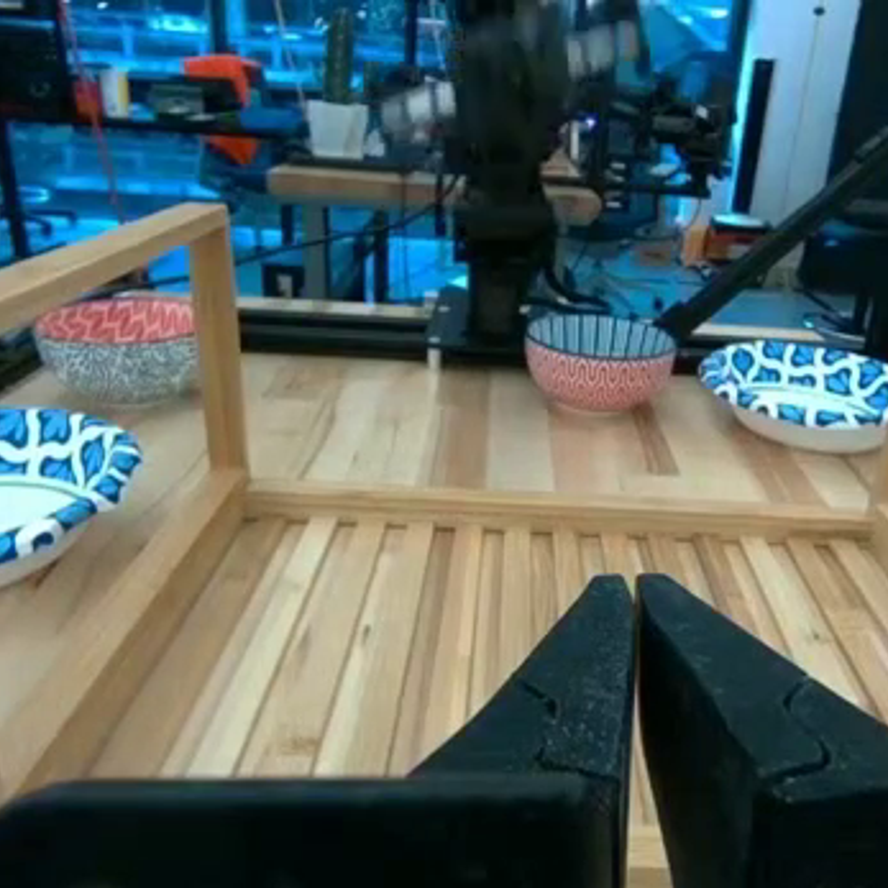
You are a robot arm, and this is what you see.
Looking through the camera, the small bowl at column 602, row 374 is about 613 millimetres away.
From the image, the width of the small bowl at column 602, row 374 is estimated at 109 millimetres.
